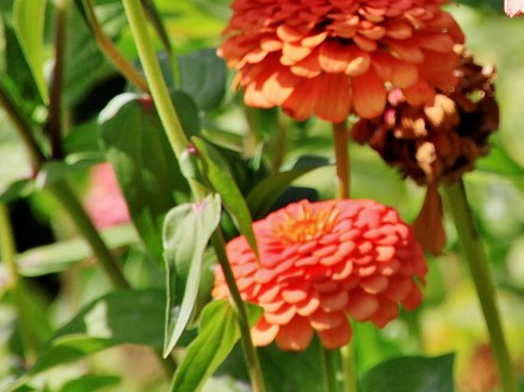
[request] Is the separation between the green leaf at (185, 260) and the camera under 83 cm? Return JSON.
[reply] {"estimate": true}
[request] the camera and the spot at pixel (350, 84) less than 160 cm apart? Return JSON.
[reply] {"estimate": true}
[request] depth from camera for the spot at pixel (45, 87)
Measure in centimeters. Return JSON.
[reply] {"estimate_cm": 76.2}
